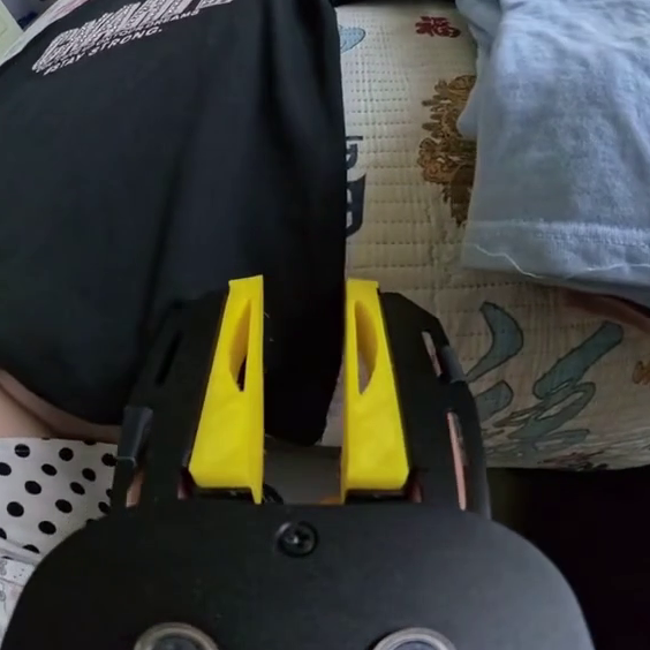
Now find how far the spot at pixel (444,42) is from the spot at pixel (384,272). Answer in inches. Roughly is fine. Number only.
11
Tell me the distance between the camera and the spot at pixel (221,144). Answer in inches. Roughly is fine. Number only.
9
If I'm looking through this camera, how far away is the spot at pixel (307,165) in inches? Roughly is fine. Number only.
9
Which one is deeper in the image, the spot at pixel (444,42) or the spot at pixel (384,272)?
spot at pixel (444,42)
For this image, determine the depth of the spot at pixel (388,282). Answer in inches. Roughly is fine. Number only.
8
